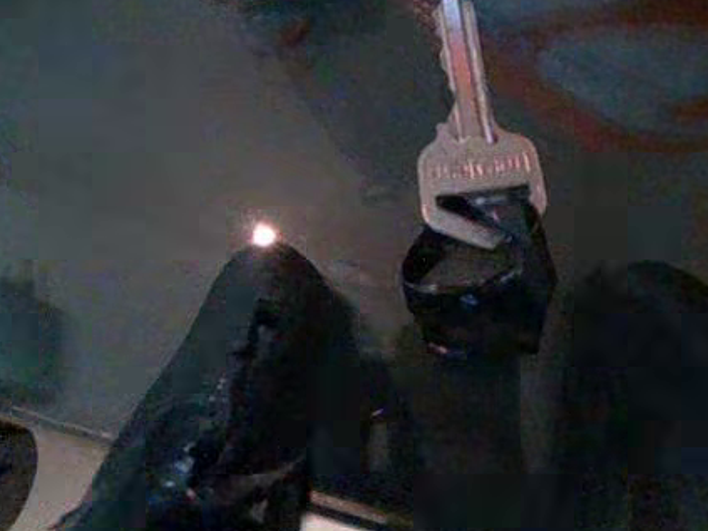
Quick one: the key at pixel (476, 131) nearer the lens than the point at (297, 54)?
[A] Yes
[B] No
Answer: [A] Yes
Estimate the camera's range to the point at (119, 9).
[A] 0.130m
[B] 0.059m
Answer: [A] 0.130m
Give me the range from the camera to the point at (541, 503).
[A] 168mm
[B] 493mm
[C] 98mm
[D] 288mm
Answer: [C] 98mm
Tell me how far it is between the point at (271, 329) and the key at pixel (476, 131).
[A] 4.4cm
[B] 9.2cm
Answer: [A] 4.4cm
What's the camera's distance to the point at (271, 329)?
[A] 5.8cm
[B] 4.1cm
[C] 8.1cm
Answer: [C] 8.1cm
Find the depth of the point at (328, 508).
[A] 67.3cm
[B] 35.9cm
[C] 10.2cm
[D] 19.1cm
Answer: [C] 10.2cm
